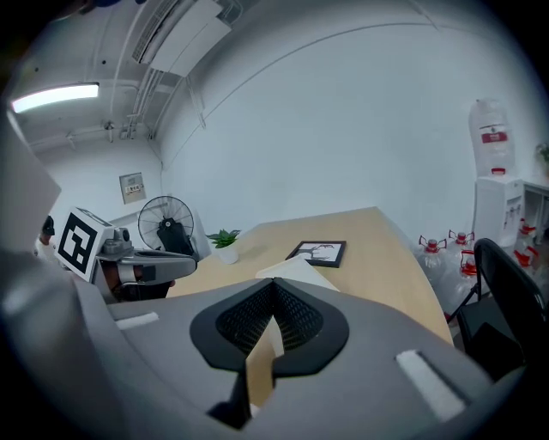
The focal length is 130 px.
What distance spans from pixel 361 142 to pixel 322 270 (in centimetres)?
82.3

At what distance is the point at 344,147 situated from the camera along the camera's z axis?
29.21 inches

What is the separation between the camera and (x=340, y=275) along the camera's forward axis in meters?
0.325

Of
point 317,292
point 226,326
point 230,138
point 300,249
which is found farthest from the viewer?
point 230,138

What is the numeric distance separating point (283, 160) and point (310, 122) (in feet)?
1.139

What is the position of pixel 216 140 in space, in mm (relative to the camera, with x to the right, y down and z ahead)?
(-642, -829, 1234)

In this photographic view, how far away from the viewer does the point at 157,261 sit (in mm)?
121

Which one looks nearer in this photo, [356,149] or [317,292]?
[317,292]

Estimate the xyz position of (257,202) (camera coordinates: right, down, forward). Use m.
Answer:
(-0.165, -0.131, 1.215)

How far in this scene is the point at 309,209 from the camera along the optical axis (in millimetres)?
996

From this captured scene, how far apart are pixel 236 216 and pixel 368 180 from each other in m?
1.280

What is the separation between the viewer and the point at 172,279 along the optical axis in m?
0.135

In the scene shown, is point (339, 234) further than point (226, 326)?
Yes

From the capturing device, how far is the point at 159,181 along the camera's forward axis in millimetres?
2139

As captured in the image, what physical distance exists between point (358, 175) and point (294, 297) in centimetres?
92.9

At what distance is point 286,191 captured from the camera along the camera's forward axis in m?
1.041

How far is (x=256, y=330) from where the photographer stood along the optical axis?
0.074 metres

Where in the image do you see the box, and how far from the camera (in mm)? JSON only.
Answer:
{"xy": [298, 267], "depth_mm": 310}
